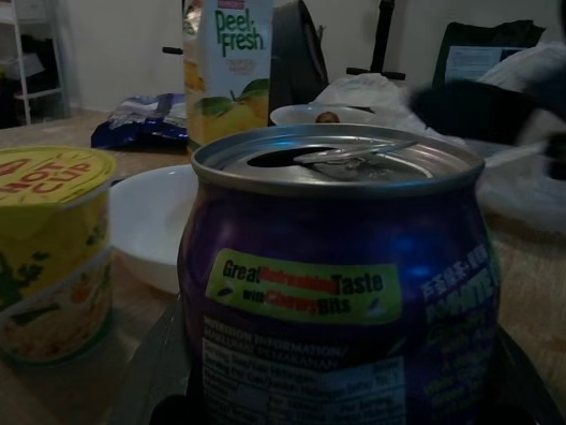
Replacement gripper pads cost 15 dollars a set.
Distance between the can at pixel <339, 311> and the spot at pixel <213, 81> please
404 millimeters
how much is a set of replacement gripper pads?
A set costs 15 dollars.
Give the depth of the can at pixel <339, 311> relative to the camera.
56 millimeters
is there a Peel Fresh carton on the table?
Yes, there's a Peel Fresh carton behind the can.
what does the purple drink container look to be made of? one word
metal
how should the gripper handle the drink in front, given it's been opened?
keep it upright, grip gently
